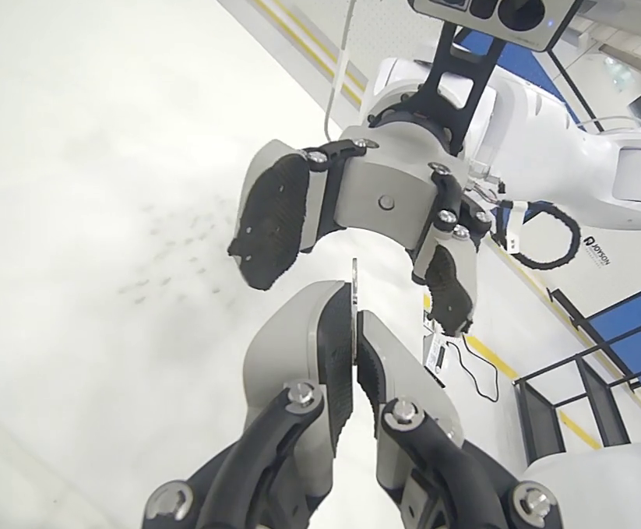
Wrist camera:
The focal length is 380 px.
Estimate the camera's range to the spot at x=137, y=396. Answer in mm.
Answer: Its depth is about 206 millimetres.
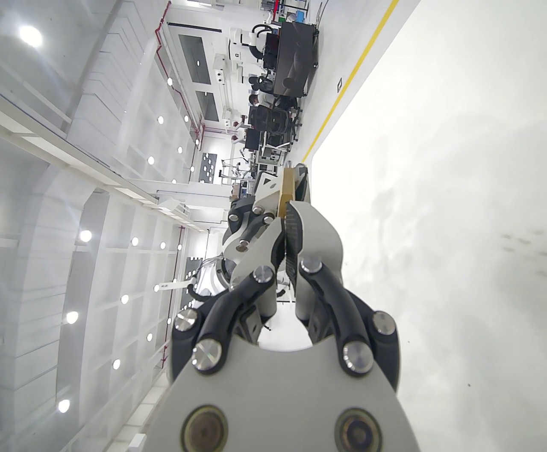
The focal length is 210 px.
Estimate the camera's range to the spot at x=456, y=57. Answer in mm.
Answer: Its depth is about 193 millimetres.
